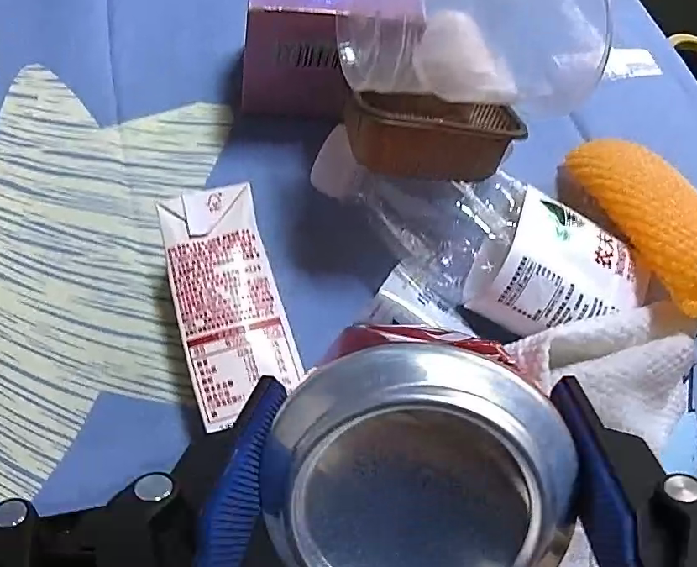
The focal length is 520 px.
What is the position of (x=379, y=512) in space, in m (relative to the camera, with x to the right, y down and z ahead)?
(0.005, 0.042, 0.088)

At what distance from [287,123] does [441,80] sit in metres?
0.112

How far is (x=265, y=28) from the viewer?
7.60 inches

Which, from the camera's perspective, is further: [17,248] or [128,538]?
[17,248]

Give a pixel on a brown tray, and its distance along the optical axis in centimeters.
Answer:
(429, 138), 17.7 centimeters

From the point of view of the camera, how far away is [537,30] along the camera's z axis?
0.149 metres

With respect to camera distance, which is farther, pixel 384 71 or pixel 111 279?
pixel 111 279

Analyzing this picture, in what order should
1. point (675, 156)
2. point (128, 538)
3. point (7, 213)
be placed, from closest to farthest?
point (128, 538)
point (7, 213)
point (675, 156)

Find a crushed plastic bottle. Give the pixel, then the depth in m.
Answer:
(505,247), 0.191 m

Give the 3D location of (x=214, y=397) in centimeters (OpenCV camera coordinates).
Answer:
(-4.3, 3.6, 16.0)

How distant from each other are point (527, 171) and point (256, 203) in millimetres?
151

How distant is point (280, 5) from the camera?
0.185 m

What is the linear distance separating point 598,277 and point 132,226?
0.205 m

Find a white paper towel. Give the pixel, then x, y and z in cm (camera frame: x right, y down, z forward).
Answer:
(622, 381), at (10.5, 3.9, 17.7)

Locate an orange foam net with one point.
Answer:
(673, 231)

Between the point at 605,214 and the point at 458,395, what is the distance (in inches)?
7.37

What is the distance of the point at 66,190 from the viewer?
0.734ft

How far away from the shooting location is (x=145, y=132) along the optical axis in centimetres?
24.1

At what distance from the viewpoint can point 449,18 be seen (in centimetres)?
14.7

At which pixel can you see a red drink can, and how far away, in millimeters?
[421, 481], 86 millimeters

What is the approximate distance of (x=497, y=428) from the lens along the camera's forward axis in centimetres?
8.3

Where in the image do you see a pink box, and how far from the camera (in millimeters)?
(286,54), 209 millimeters

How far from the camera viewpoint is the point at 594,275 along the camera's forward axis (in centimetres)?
19.2
